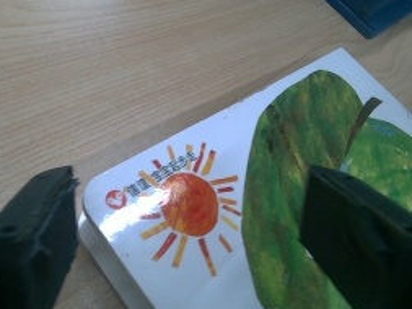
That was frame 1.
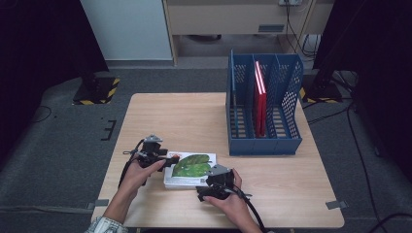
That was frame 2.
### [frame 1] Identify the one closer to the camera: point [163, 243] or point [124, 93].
point [163, 243]

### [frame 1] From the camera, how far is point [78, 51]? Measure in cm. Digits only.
17.0

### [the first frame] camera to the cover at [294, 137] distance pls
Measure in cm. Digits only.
17.3

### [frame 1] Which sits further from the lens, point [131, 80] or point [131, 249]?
point [131, 80]

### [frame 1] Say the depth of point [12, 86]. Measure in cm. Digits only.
14.8

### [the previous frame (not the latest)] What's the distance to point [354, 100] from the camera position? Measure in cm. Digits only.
19.9

